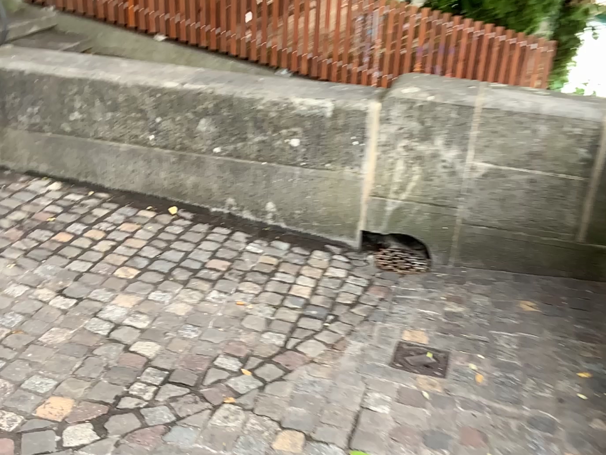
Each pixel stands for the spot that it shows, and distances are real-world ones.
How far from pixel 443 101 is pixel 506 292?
3.02 ft

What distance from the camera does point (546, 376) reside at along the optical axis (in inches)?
99.3

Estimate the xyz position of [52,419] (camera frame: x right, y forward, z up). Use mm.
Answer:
(-741, 2086, -567)

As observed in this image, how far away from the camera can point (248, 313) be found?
2802 mm

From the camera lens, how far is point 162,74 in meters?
3.67

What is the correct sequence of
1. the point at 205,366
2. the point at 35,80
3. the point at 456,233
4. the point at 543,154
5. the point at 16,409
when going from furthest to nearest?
the point at 35,80
the point at 456,233
the point at 543,154
the point at 205,366
the point at 16,409

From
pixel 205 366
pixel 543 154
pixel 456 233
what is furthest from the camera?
pixel 456 233

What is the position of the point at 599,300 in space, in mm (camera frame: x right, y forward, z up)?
(1331, 3138, -324)

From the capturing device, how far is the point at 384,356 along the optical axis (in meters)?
2.58

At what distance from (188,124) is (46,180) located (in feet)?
2.86

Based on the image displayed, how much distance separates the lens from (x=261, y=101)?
339cm

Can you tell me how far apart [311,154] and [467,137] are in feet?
2.44

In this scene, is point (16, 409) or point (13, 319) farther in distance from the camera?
point (13, 319)

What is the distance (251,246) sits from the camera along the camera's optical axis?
3.36m

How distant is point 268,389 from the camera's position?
233 cm

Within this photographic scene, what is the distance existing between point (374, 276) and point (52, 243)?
1446mm

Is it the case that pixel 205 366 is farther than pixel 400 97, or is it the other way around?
pixel 400 97

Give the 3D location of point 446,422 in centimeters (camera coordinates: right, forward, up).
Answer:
(46, 223, -62)

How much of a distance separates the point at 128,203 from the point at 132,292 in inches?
35.6

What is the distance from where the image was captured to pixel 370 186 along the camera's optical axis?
342 cm

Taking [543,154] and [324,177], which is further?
[324,177]

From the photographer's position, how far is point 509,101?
3148 mm

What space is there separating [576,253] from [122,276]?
208 centimetres
